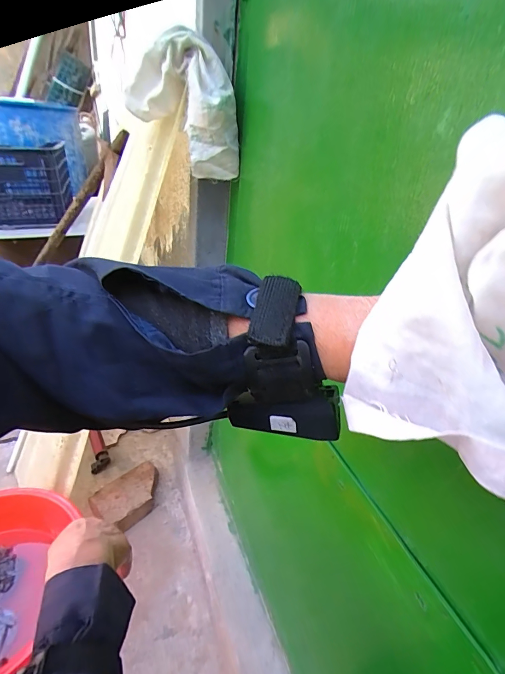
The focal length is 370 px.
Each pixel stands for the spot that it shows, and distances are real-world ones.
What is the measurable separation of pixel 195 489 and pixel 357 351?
0.790m

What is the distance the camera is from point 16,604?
709 mm

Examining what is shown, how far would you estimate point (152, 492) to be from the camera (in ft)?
2.891

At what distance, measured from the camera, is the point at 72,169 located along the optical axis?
8.164ft

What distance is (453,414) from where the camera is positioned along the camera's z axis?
0.480 feet

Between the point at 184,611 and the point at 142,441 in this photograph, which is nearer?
the point at 184,611

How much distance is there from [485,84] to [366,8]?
0.164m

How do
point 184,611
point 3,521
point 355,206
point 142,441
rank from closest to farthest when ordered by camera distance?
point 355,206 → point 184,611 → point 3,521 → point 142,441

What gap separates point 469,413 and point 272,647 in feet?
2.193

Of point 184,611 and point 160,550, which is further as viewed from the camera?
point 160,550

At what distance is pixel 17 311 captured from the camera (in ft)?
0.612

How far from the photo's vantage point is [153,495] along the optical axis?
34.67 inches

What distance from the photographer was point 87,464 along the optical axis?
0.979 m

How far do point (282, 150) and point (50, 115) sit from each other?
242.3 cm

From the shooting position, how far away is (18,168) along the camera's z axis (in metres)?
1.371

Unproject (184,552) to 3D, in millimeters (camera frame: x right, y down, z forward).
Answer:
(-151, 474, 805)

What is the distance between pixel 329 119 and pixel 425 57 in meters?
0.137

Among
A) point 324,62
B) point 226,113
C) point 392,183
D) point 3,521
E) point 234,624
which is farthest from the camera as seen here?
point 3,521

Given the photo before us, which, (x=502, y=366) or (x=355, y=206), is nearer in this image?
(x=502, y=366)

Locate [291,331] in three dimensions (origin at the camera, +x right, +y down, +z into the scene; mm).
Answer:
(20, -3, 185)

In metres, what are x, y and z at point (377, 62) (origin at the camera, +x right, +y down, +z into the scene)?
(0.103, -0.225, 0.300)

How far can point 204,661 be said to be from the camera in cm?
64.8

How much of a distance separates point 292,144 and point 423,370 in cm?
38.8
